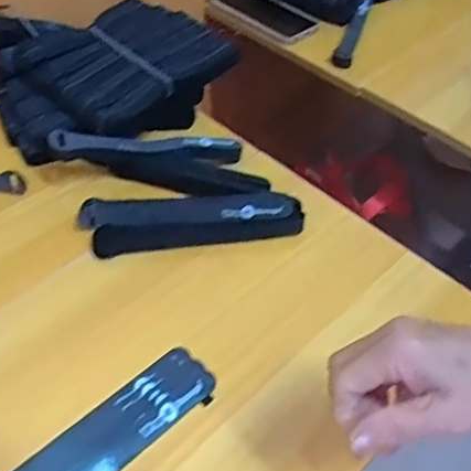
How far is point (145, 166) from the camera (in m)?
0.611
